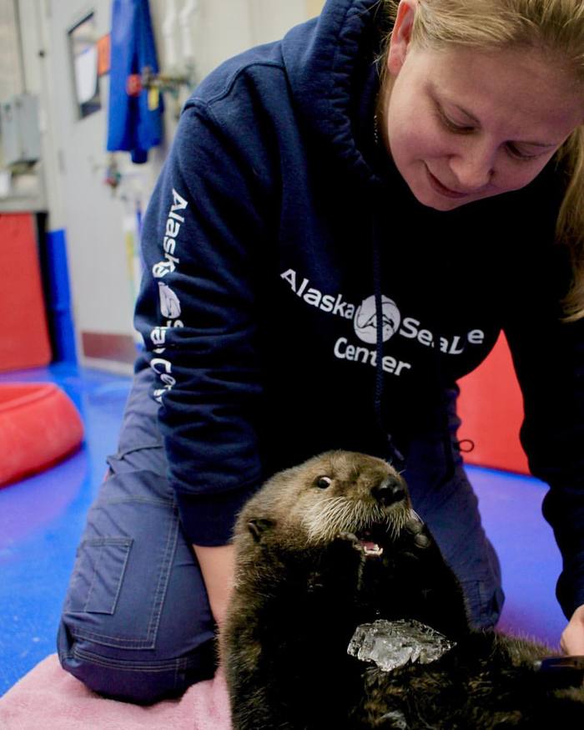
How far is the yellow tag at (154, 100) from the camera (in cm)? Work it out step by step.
Edges: (153, 86), (153, 111)
Real size ≈ 12.0 cm
Apparent size = 111 - 86 = 25 px
Focal length ≈ 700 px
Depth = focal length · real size / apparent size = 700 · 12.0 / 25 = 336.0 cm
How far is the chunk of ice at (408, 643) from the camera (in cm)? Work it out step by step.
Edges: (348, 645), (454, 645)
Real size ≈ 12.0 cm
Apparent size = 454 - 348 = 106 px
Depth = focal length · real size / apparent size = 700 · 12.0 / 106 = 79.2 cm
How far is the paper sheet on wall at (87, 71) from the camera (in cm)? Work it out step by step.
Edges: (85, 49), (86, 103)
Real size ≈ 35.0 cm
Apparent size = √((86 - 85)² + (103 - 49)²) = 54 px
Depth = focal length · real size / apparent size = 700 · 35.0 / 54 = 453.7 cm
